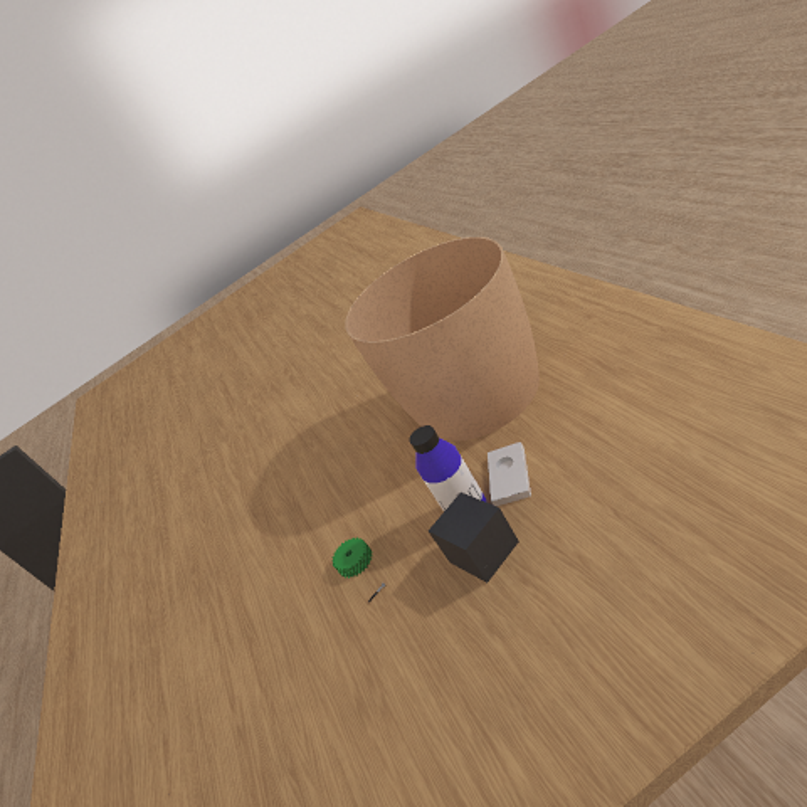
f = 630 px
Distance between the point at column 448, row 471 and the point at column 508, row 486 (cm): 8.8cm
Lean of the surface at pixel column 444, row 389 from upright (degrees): 5 deg
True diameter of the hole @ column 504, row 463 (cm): 2.2cm
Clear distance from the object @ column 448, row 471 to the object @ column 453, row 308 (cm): 7.8cm
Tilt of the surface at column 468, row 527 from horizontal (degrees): 0 deg
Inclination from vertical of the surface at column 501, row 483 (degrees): 90 deg
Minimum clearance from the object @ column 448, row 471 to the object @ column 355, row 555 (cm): 10.2cm
